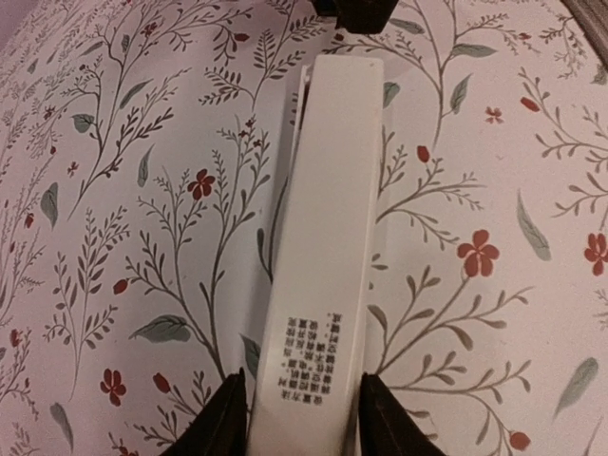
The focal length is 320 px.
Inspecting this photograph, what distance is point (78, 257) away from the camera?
0.475 ft

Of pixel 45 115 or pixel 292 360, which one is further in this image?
pixel 45 115

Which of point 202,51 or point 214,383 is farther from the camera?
point 202,51

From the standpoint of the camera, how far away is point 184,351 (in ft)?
0.395

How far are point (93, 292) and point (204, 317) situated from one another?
0.217 feet

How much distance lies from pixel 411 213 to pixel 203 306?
0.091m

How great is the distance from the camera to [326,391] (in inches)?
3.20

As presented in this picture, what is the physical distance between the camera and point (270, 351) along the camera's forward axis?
8.7 centimetres

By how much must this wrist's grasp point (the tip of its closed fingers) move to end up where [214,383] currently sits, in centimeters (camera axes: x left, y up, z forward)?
(3.5, -1.1, 2.0)

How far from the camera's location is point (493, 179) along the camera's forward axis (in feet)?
0.396

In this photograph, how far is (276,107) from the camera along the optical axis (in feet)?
0.494

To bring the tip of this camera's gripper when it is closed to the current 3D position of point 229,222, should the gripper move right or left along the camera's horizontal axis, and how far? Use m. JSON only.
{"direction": "left", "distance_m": 0.031}

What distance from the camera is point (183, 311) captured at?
0.413ft

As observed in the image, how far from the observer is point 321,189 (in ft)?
0.333

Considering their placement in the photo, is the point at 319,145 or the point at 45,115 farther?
the point at 45,115

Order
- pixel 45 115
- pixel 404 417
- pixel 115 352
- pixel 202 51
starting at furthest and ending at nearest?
1. pixel 45 115
2. pixel 202 51
3. pixel 115 352
4. pixel 404 417

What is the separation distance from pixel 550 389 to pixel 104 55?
34.6 centimetres

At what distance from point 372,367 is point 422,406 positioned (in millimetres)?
24

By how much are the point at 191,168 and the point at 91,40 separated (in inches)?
8.36

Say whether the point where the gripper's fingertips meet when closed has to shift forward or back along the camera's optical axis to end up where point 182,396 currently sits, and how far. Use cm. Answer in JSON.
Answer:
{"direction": "forward", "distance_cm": 2.1}

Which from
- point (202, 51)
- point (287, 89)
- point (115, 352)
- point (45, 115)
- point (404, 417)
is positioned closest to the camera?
point (404, 417)

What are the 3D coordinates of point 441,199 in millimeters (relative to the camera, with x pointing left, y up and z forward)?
(-56, 10, 122)

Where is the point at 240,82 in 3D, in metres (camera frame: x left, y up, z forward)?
(0.033, 0.076, 0.161)

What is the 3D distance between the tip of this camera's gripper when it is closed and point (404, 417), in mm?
37

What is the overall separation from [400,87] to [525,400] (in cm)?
14.8

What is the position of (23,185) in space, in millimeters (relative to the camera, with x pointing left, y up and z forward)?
(204, 28, 176)

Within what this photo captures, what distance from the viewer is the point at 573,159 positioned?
0.380 feet
